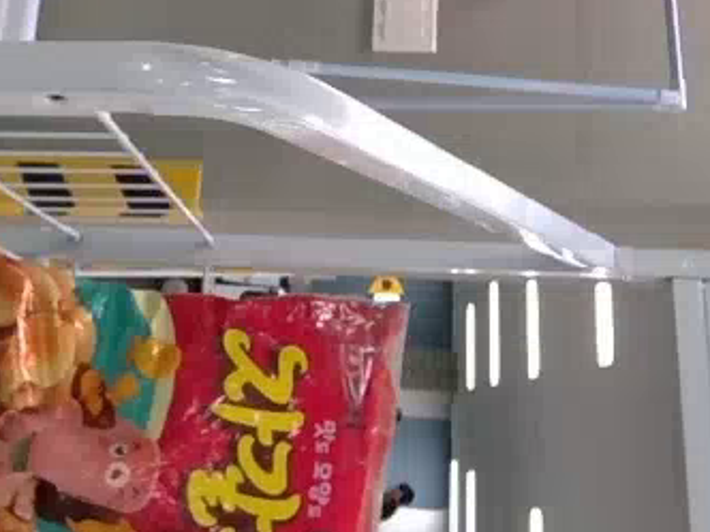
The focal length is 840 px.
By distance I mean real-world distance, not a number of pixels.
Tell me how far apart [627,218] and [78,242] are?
1216mm

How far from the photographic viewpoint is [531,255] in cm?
44.3

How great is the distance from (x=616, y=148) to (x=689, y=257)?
1.119 m

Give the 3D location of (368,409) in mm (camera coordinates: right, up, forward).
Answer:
(5, -69, 420)

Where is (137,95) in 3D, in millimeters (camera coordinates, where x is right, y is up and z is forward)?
(-54, 43, 202)

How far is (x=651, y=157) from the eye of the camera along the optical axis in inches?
59.57

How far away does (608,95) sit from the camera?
1.283 metres

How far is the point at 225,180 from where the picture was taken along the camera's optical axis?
1522mm

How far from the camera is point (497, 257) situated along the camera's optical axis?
1.463ft

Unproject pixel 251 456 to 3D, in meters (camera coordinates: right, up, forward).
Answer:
(-0.049, -0.087, 0.392)

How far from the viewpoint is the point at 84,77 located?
0.199m

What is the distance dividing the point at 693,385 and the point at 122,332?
0.928 feet

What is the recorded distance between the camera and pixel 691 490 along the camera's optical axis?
44.1cm

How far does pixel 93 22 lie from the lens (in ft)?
5.140

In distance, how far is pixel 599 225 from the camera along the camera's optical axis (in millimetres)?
1497

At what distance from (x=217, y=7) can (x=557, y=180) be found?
0.703 m

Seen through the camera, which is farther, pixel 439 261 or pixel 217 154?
pixel 217 154

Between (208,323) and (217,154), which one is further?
(217,154)

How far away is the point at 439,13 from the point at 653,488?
48.96 inches

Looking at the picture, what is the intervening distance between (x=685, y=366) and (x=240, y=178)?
3.784 feet
